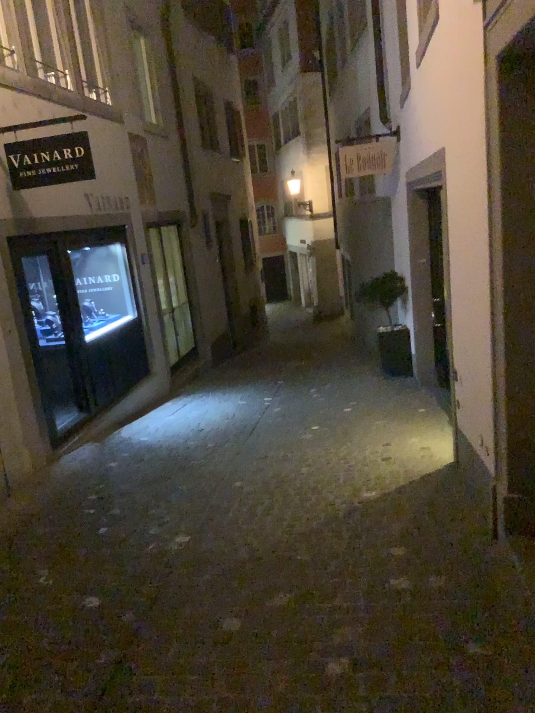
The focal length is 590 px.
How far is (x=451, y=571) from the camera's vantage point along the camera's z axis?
291 cm

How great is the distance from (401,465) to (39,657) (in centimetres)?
270

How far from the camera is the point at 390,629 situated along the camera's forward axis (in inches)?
98.6

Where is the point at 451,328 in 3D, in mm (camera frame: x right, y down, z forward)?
(1217, -132, 3906)

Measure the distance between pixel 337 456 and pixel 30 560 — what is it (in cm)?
235

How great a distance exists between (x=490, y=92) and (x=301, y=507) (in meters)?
2.66

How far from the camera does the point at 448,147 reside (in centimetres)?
345

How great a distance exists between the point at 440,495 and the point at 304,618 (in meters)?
1.48

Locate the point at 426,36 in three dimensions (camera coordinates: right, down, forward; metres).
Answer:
(1.15, -2.25, 4.28)

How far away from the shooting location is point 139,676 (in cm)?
241

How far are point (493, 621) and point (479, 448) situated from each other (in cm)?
105

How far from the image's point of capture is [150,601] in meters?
2.94

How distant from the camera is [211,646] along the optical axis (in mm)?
2541

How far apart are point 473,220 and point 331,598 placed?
1.98 metres

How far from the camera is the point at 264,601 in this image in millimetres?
2830

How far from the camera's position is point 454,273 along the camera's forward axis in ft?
11.8

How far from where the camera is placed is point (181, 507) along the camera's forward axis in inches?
164

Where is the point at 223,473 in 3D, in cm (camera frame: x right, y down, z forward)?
(-35, 101, 480)
